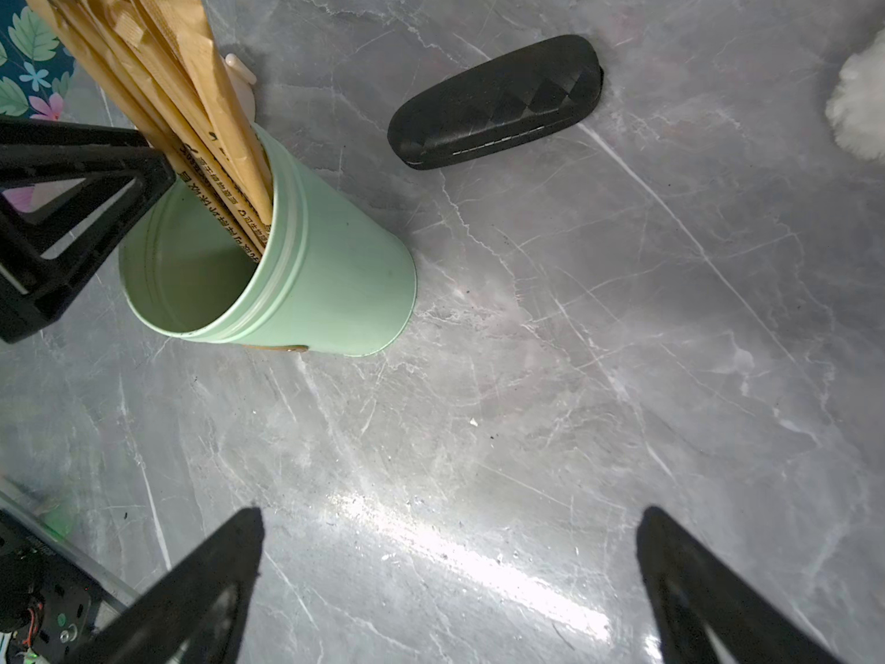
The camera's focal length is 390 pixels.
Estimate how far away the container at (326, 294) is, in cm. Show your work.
Physical size ~ 9.9 cm
Opposite edges: (216, 343), (337, 192)
Apparent size = sqrt((337 - 216)**2 + (343 - 192)**2) = 193 px
Distance from the camera = focal length * physical size / apparent size = 390 * 9.9 / 193 = 20.0 cm
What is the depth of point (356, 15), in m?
0.388
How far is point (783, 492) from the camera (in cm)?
22.2
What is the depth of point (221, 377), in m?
0.367
